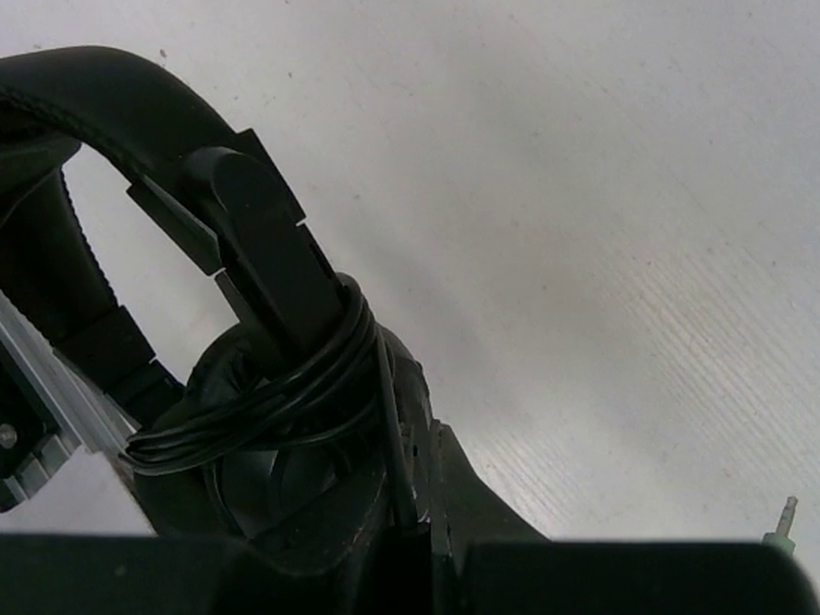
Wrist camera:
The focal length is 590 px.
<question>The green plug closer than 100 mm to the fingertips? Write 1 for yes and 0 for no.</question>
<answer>0</answer>
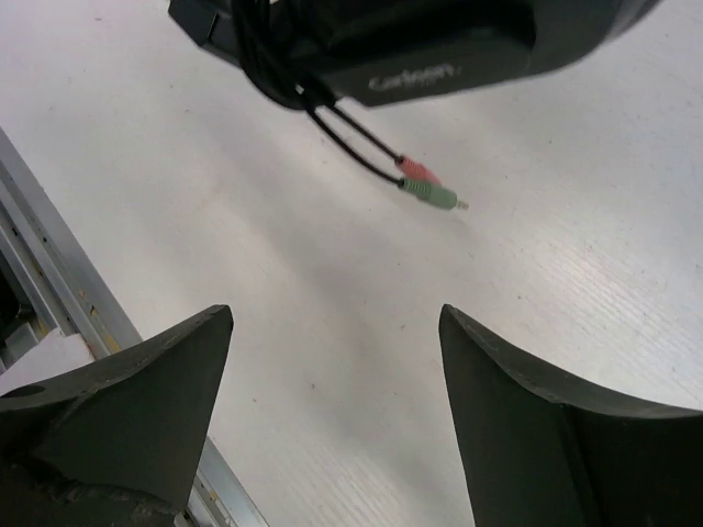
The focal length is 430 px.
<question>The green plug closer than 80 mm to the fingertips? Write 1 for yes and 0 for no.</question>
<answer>0</answer>
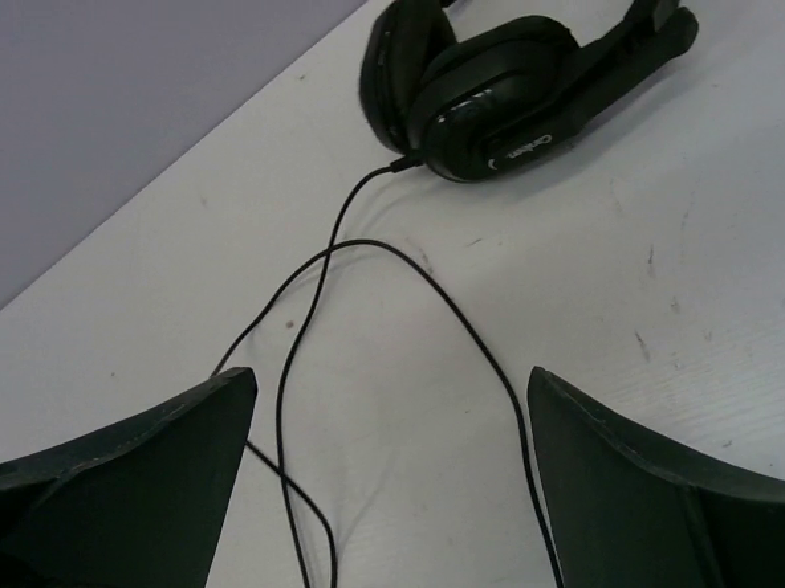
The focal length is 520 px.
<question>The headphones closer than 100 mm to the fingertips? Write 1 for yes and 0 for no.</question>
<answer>0</answer>
